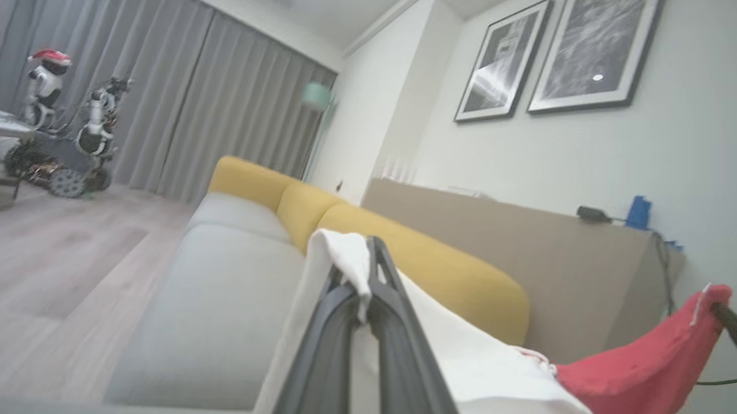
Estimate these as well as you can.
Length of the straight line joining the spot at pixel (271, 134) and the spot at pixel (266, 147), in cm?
Estimated: 16.0 centimeters.
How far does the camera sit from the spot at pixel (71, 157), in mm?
It's roughly 2115 millimeters from the lens.
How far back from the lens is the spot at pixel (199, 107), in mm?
3156 millimeters.
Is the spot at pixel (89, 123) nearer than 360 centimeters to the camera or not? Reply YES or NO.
YES
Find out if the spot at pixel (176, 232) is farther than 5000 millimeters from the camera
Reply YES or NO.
NO
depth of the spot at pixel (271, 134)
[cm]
Maybe 350.2 centimeters.
